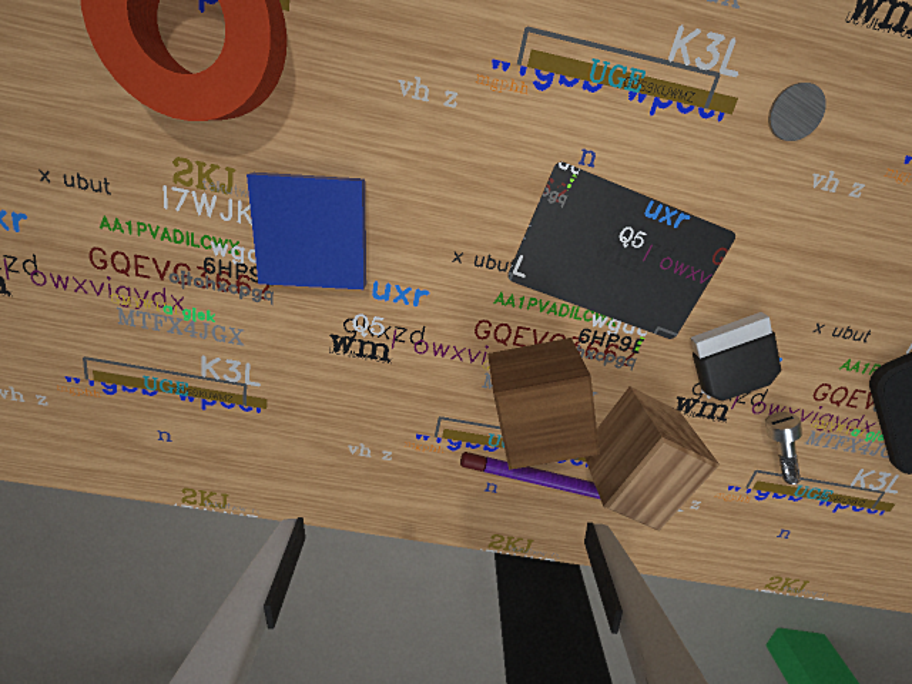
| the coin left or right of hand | right |
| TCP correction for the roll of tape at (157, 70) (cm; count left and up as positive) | [+10, +11] |
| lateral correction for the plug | right |
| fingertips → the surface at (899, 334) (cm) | 24 |
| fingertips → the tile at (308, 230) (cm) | 14 |
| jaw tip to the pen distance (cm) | 14 |
